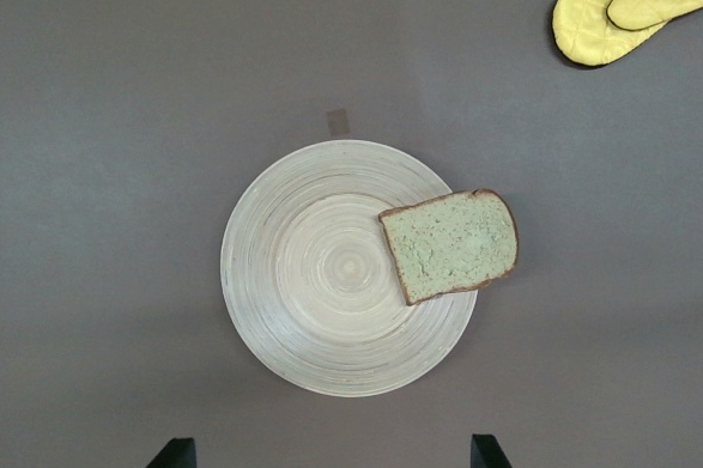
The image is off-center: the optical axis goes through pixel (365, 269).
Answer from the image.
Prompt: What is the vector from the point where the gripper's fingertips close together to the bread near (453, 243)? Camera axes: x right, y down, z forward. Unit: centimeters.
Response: (10.8, -9.2, 35.4)

